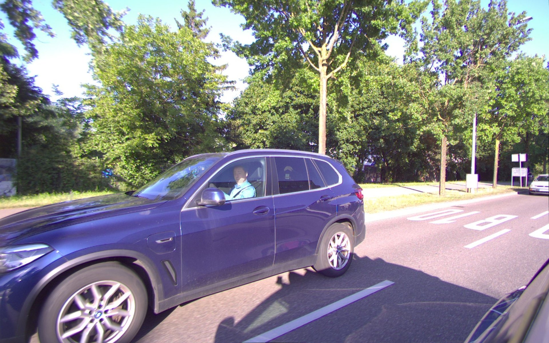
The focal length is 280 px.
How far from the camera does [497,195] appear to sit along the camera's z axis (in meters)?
16.6

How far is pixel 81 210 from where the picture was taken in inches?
107

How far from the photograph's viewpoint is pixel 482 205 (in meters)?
12.2

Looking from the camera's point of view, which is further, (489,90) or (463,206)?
(489,90)

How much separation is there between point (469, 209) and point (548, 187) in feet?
42.3

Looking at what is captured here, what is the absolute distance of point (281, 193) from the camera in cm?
351

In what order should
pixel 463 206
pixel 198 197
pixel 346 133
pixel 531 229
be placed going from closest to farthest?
pixel 198 197, pixel 531 229, pixel 463 206, pixel 346 133

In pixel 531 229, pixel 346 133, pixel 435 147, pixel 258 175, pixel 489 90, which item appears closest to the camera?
pixel 258 175

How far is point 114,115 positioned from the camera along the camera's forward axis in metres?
15.9

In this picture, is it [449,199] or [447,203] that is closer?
[447,203]

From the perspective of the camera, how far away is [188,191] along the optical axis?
337cm

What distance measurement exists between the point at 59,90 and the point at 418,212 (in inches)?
803

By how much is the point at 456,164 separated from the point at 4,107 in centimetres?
4952

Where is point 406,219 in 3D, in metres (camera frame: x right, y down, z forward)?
(4.06, 1.49, 8.51)

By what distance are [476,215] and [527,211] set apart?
2851mm

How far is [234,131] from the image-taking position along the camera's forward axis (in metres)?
21.7

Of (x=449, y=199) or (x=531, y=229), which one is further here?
(x=449, y=199)

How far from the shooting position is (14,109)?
40.0 feet

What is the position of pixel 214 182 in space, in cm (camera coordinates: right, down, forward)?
(-64, 16, 320)

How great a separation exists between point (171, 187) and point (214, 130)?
51.4ft

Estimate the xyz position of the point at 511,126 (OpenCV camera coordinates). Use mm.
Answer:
(19098, -3221, 22550)

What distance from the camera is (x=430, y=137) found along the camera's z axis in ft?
107

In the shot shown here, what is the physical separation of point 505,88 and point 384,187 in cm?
1017
